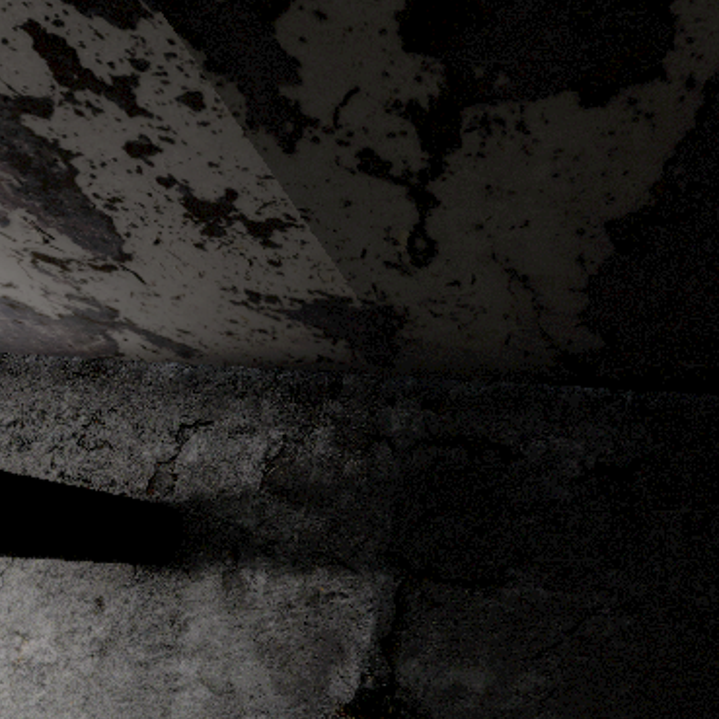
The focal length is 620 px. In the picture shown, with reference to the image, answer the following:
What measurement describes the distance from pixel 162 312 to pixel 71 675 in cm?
359

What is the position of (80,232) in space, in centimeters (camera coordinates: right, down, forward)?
(-169, -75, 410)

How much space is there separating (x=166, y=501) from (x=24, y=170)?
11.5 ft

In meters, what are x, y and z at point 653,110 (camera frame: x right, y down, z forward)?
(1.07, -0.89, 2.32)

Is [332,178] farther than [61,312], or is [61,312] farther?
[61,312]

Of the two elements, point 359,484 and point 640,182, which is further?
point 359,484

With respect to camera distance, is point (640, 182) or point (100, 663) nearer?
point (640, 182)

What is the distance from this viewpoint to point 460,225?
325 centimetres

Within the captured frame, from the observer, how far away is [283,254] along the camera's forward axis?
12.8 ft

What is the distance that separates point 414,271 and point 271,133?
50.0 inches

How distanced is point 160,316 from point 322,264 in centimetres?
200

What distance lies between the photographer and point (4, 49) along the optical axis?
8.81 ft

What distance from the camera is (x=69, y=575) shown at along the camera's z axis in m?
6.16

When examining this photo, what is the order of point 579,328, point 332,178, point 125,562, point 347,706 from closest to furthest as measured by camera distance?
point 332,178
point 579,328
point 347,706
point 125,562

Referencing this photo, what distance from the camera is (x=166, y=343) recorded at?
19.8 ft

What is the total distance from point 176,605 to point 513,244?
4.52 metres

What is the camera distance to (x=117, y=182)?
3461mm

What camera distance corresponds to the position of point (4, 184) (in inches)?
145

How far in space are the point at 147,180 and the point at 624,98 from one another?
7.50 ft

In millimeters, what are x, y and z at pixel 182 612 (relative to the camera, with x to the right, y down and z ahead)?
(-1639, 2366, 5669)

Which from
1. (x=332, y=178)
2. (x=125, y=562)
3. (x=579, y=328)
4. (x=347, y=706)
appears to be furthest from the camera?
(x=125, y=562)

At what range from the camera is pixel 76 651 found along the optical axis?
585 centimetres

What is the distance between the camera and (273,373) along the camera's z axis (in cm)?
625
